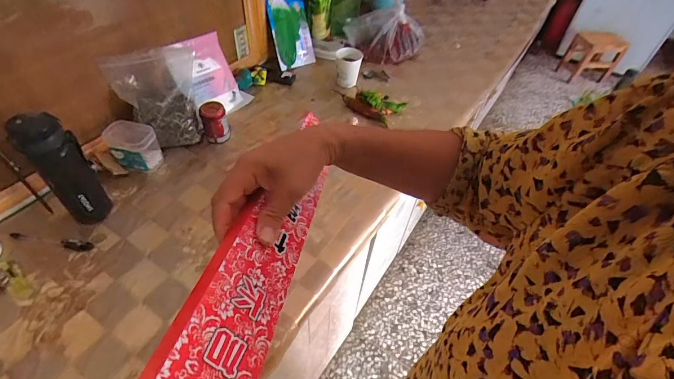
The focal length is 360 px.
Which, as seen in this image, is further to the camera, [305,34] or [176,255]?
[305,34]

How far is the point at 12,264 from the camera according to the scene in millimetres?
569

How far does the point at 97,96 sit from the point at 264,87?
377mm

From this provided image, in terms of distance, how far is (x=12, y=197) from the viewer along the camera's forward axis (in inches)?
24.07

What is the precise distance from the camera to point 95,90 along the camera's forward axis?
25.23 inches

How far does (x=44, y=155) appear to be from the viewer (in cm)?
51.8

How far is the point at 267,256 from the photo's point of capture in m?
0.311

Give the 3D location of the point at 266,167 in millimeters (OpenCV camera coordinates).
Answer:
(-61, -19, 309)

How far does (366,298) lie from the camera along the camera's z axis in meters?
1.386

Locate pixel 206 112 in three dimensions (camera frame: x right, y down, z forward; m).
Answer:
(-0.270, -0.159, 0.746)

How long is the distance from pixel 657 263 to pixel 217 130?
747 mm

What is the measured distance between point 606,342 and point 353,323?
119.2cm

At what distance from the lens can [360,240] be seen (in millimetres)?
677

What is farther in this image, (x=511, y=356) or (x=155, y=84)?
(x=155, y=84)

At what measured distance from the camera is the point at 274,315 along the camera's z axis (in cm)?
28.4

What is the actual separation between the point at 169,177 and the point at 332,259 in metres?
0.366

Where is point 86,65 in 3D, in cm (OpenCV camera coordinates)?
(-41.9, -20.8, 60.3)

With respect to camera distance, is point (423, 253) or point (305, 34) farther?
point (423, 253)

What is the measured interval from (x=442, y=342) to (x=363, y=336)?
1.061 m

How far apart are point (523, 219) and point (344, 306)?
1107 mm

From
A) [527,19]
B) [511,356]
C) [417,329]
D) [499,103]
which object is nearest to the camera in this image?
[511,356]

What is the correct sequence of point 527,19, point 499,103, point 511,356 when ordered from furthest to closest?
point 499,103
point 527,19
point 511,356

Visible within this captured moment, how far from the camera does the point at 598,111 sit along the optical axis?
25.3 cm
